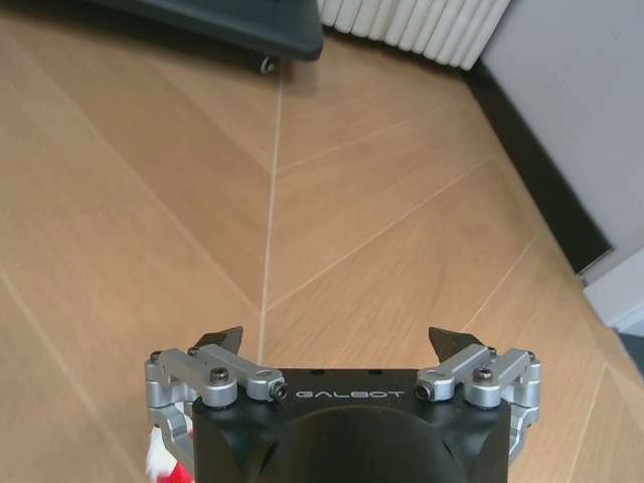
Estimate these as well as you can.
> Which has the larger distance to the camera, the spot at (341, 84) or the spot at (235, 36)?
The spot at (341, 84).
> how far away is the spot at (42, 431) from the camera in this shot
0.250 m.
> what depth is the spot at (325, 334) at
0.362 m.
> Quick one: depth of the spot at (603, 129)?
0.557 m.
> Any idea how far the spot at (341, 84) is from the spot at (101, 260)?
0.525 m.
